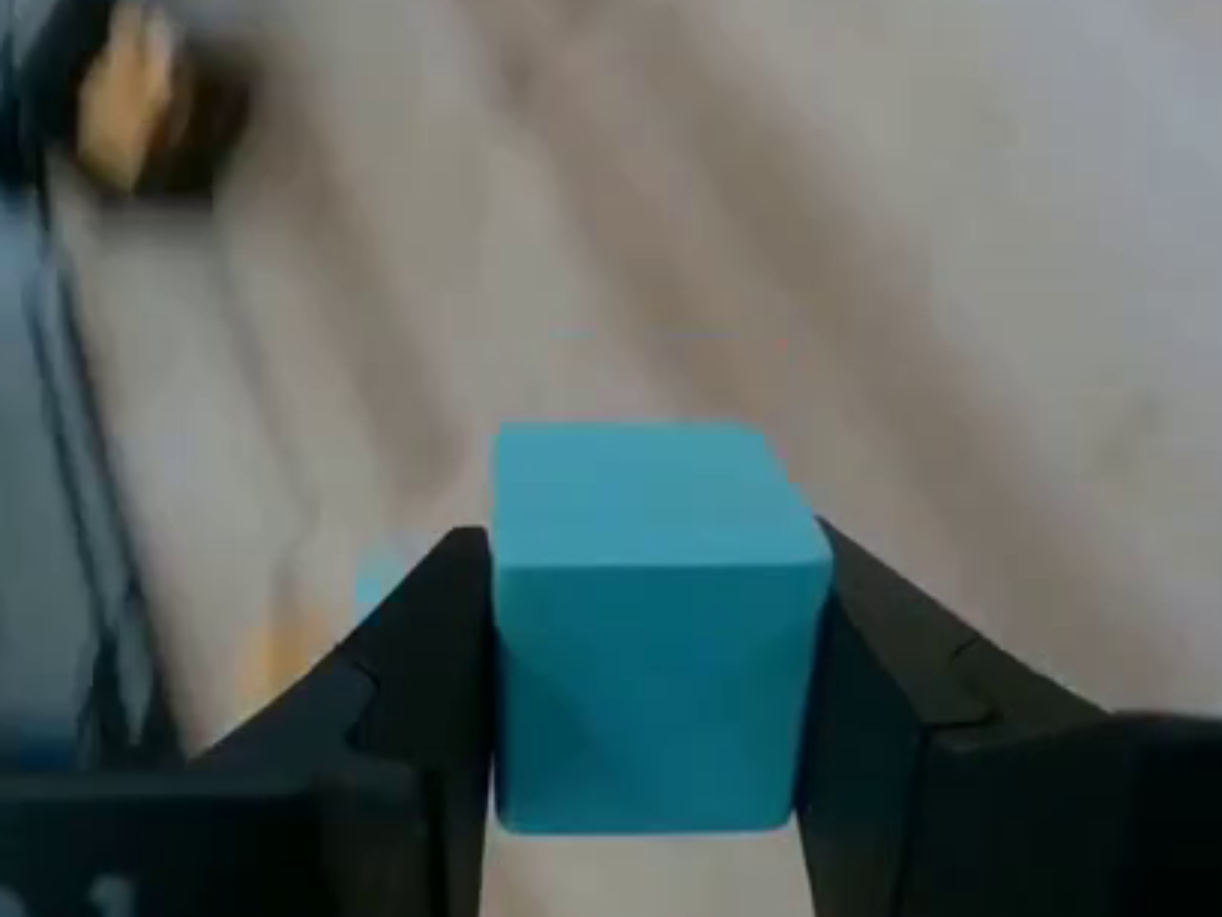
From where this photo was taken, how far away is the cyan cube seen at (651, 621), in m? 0.082 meters
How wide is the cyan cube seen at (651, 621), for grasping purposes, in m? 0.027 meters
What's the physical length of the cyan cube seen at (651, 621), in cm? 4.1 centimeters
